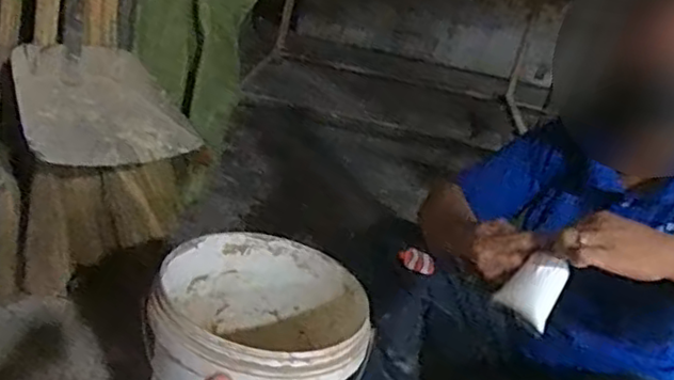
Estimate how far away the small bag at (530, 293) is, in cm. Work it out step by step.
Edges: (564, 259), (516, 319)
Physical size ≈ 9.1 cm
Size in pixels = √((564 − 516)² + (319 − 259)²) = 77 px
Focal length ≈ 680 px
Distance = focal length × physical size / size in pixels = 680 × 9.1 / 77 = 80.4 cm
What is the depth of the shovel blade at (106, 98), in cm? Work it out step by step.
Edges: (21, 129), (196, 130)
Physical size ≈ 29.8 cm
Size in pixels = √((196 − 21)² + (130 − 129)²) = 175 px
Distance = focal length × physical size / size in pixels = 680 × 29.8 / 175 = 115.8 cm
